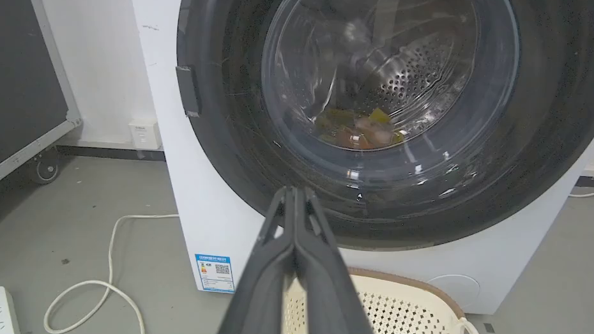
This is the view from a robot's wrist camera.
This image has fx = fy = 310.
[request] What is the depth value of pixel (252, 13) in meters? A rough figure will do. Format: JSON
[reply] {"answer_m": 0.36}
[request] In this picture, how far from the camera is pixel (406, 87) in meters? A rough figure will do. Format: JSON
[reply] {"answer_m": 0.43}
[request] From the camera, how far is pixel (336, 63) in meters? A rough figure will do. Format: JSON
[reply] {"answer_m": 0.43}
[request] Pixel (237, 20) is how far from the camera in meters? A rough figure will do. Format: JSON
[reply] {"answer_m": 0.36}
